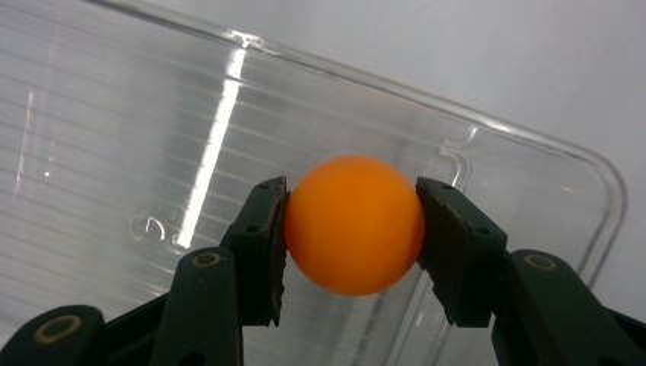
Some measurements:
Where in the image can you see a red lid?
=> not in view
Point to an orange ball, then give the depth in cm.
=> (x=354, y=224), 7.9 centimeters
